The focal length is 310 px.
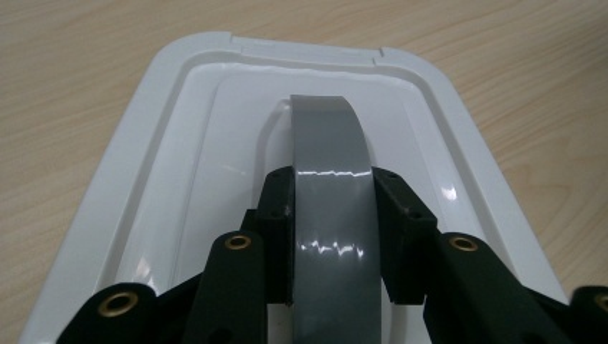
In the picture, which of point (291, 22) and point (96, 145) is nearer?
point (96, 145)

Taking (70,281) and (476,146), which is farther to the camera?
(476,146)

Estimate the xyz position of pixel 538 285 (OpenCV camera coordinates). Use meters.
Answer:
(0.103, 0.050, 0.134)

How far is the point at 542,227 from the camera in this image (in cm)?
16.0

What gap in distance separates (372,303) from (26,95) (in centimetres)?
21.3

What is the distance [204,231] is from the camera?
134mm

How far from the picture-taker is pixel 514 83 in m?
0.207

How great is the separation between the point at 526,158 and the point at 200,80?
0.198 meters

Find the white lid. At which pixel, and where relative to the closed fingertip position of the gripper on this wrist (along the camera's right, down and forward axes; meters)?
(178, 144), offset (-0.076, -0.021, 0.051)

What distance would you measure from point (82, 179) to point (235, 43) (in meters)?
0.116

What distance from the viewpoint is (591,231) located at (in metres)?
0.161

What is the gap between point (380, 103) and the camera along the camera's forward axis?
185mm

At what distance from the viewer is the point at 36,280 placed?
0.131 meters

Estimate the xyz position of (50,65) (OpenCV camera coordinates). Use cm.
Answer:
(-15.2, -6.4, 18.6)

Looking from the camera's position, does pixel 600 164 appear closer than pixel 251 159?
No

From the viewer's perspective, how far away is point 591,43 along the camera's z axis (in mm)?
237

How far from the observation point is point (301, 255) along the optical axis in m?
0.078

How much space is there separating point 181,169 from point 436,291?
13.1cm
